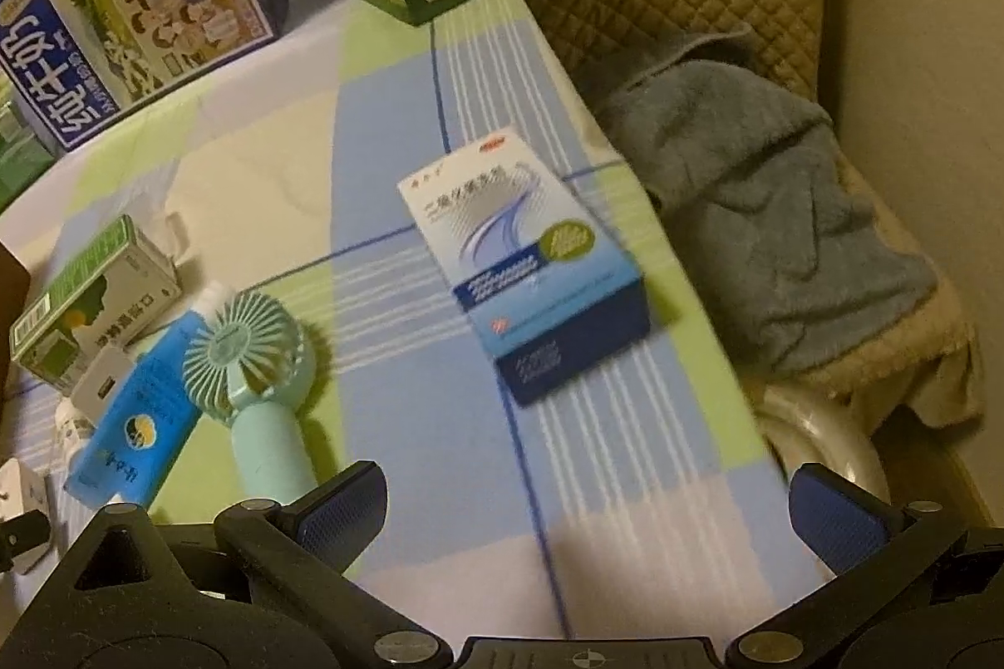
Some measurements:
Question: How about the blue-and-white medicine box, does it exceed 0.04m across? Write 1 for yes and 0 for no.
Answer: 1

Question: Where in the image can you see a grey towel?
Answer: [756, 218]

